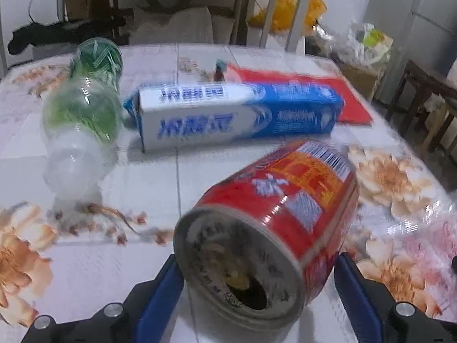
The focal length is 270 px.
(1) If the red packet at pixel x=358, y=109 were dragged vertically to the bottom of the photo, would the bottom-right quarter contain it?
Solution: Yes
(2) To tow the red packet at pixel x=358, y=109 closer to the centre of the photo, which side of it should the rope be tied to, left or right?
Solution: Left
